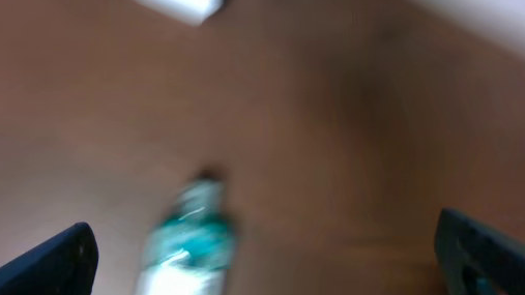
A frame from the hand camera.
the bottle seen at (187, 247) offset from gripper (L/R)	2.5 inches left.
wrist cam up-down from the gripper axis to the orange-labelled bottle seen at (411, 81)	Not in view.
